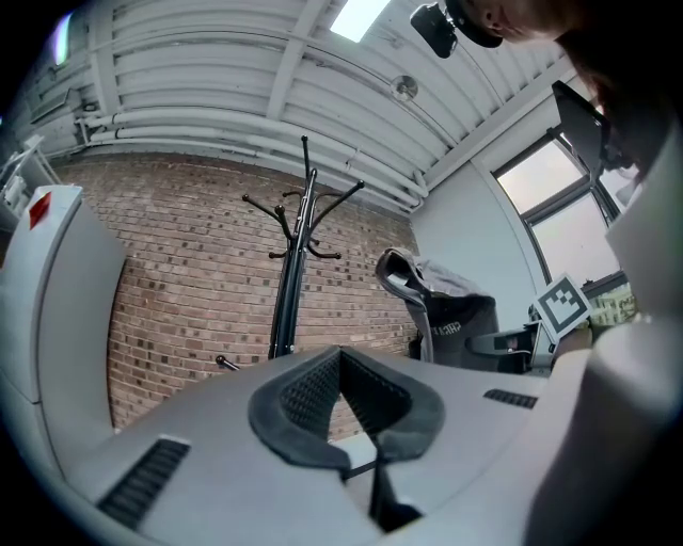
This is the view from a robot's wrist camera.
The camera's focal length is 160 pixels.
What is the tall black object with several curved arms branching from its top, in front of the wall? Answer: A coat rack
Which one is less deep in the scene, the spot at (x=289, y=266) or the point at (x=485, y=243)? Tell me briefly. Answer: The spot at (x=289, y=266), by the look of it.
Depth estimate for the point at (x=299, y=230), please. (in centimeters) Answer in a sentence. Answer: It's about 43.2 cm away.
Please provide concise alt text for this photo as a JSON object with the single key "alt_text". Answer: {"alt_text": "Wide-angle view past dark gripper fingers toward a black coat rack, a brick wall, a draped grey garment and a window beneath a white ceiling."}
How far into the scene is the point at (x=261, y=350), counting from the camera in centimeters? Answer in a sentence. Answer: That's 83.2 cm.
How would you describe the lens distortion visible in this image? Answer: Strong fisheye distortion with dark corners
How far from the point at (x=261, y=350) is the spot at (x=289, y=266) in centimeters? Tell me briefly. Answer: About 73.3 cm.
